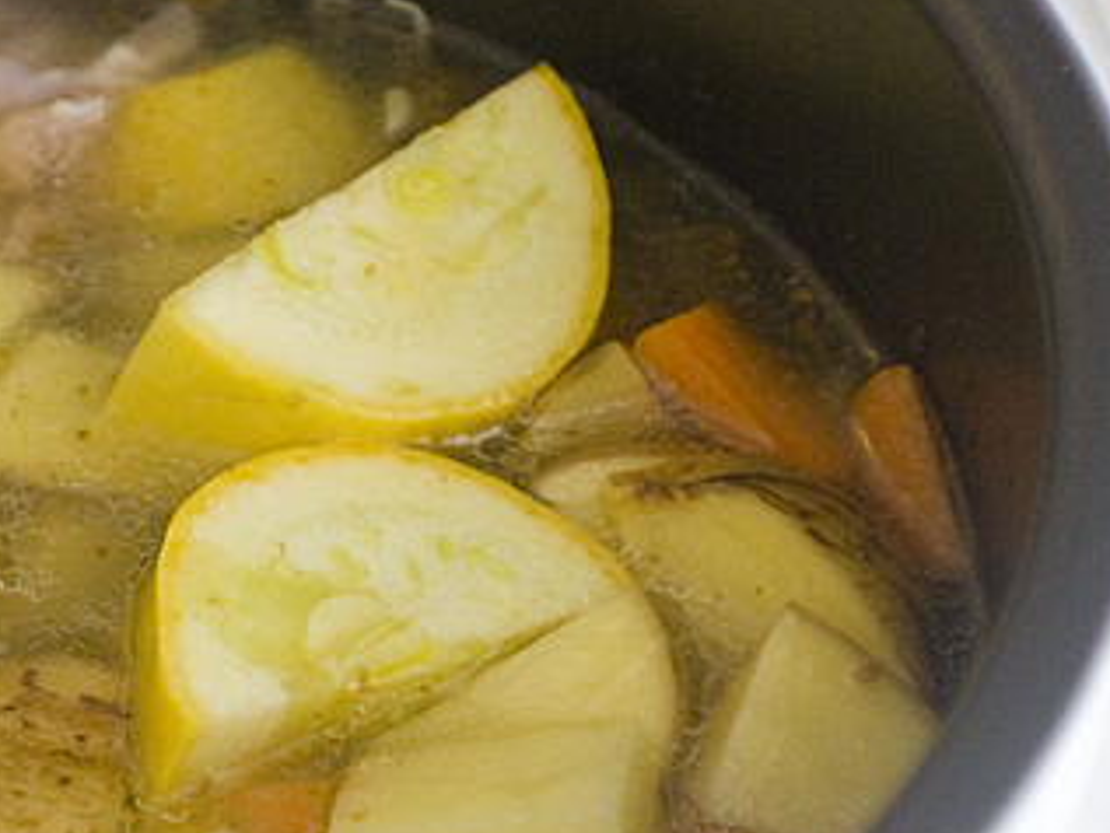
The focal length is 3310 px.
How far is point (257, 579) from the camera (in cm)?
27.5
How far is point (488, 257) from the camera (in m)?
0.304
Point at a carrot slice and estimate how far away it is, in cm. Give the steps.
Position in the image: (744, 393)
Edge pixels: (642, 330), (852, 467)
Size in the image = sqrt((852 - 642)^2 + (467 - 330)^2) = 251 px
True size: about 2.3 cm
Distance = focal length * true size / size in the image = 3310 * 2.3 / 251 = 30.3 cm
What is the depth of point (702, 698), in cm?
27.5
